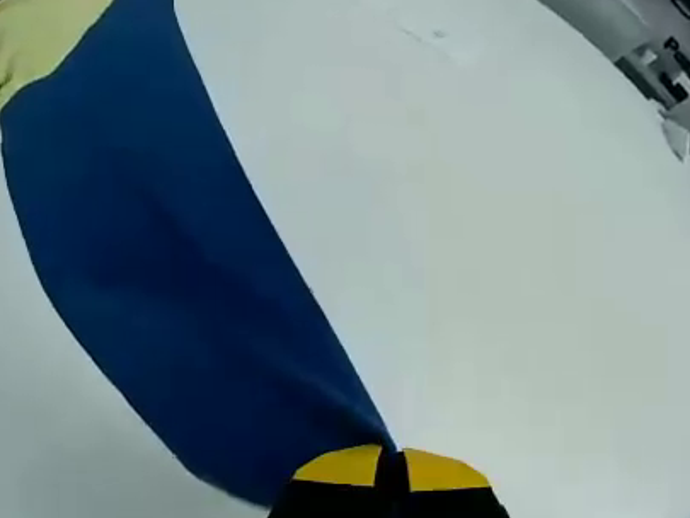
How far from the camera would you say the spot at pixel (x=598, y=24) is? About 104.7 centimetres
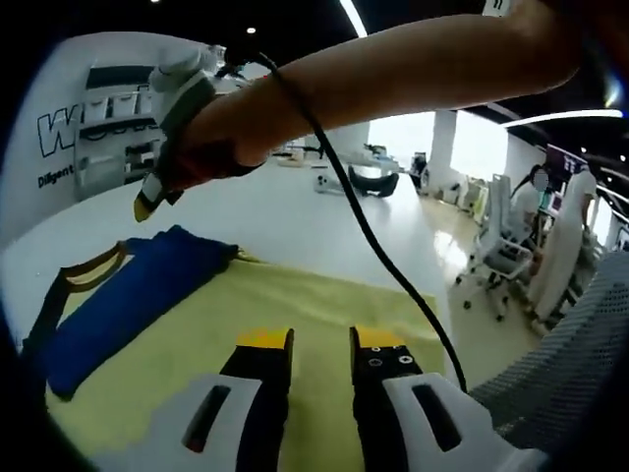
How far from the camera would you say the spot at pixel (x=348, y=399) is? About 10.8 centimetres
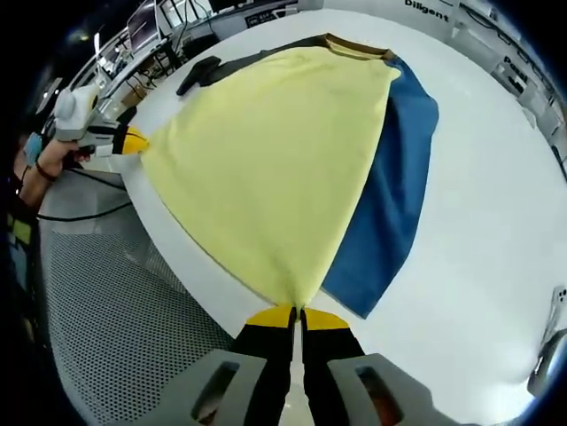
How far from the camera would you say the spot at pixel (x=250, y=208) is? About 16.3 centimetres
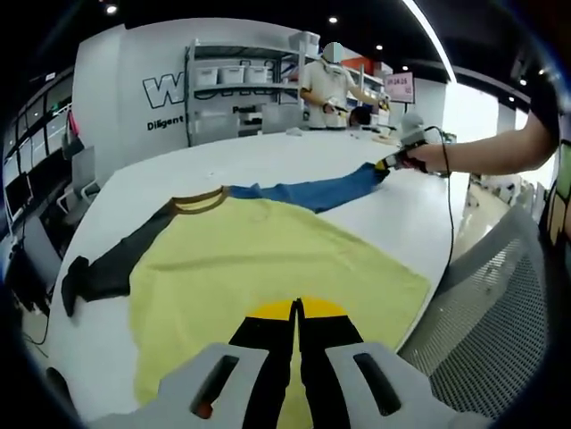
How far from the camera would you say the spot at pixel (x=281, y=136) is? About 113.8 centimetres
